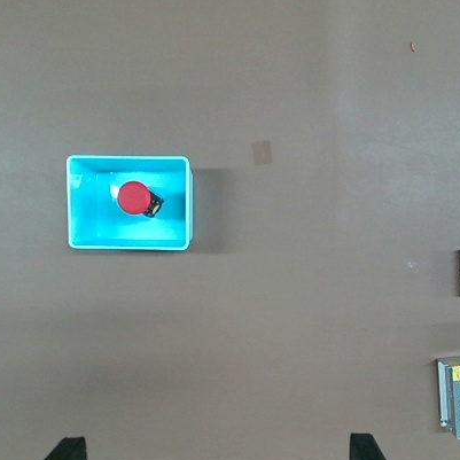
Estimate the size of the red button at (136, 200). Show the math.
Real size ~ 3.8 cm
Edge pixels: (122, 186), (145, 209)
Size in the image = sqrt((145 - 122)**2 + (209 - 186)**2) = 33 px
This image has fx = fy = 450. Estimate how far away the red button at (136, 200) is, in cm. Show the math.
Distance from the camera = focal length * real size / size in the image = 450 * 3.8 / 33 = 51.8 cm
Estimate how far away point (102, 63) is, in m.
0.571
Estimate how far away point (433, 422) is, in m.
0.612
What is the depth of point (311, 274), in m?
0.595
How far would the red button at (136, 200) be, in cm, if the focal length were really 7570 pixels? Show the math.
Distance from the camera = focal length * real size / size in the image = 7570 * 3.8 / 33 = 871.7 cm
